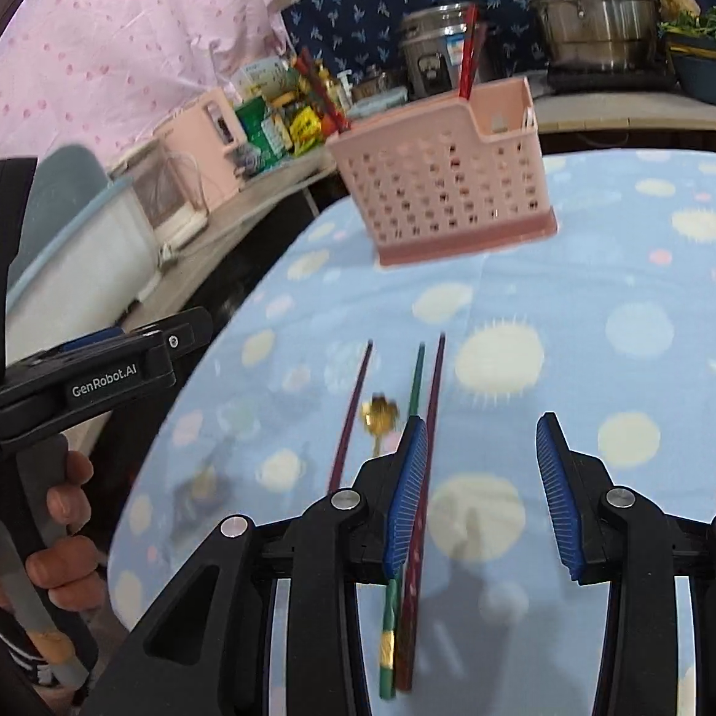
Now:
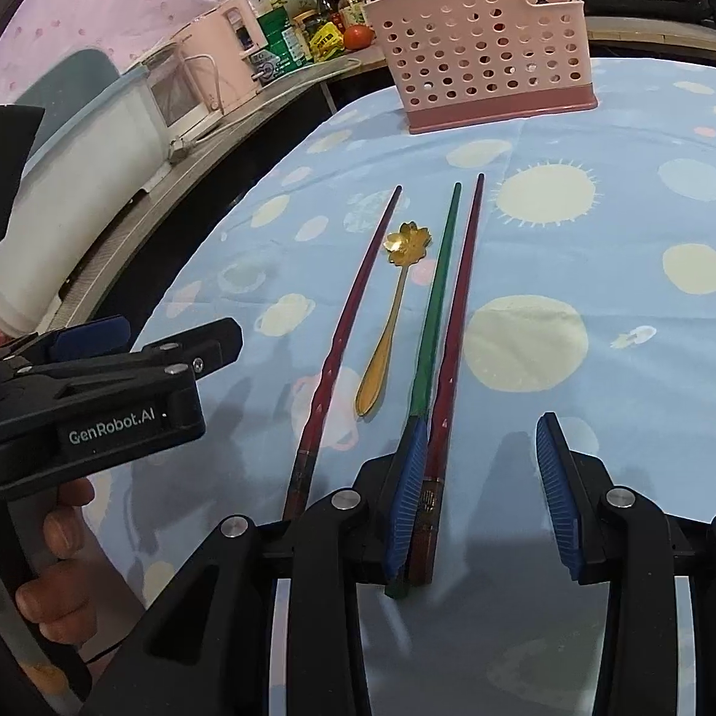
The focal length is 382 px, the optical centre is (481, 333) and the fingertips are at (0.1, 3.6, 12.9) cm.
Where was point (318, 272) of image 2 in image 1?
[306, 431]
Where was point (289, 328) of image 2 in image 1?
[286, 486]
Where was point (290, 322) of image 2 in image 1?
[286, 480]
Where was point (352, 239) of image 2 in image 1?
[333, 400]
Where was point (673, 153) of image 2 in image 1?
[624, 296]
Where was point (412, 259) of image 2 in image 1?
[383, 430]
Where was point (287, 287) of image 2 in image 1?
[280, 441]
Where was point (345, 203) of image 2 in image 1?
[324, 354]
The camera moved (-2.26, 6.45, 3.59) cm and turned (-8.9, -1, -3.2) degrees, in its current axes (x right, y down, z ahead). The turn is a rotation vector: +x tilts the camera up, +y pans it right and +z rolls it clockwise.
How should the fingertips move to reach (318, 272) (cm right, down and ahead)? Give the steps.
In image 1: (306, 431)
Lens distortion: too large to triangulate
Depth: about 22.8 cm
Right of the camera: about -10.5 cm
Down from the camera: about -3.9 cm
From the fingertips = (right, down, depth) - fingertips = (-10.5, -3.9, 22.8) - (0.1, 3.6, 12.9) = (-10.6, -7.5, 9.9) cm
If I closed now, would that point be between the fingertips? no
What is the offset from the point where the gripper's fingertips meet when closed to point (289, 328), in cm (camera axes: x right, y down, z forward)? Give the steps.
In image 1: (286, 486)
Lens distortion: too large to triangulate
Depth: about 20.3 cm
Right of the camera: about -11.2 cm
Down from the camera: about -0.3 cm
From the fingertips = (right, down, depth) - fingertips = (-11.2, -0.3, 20.3) - (0.1, 3.6, 12.9) = (-11.3, -3.9, 7.4) cm
If I closed now, would that point be between the fingertips? no
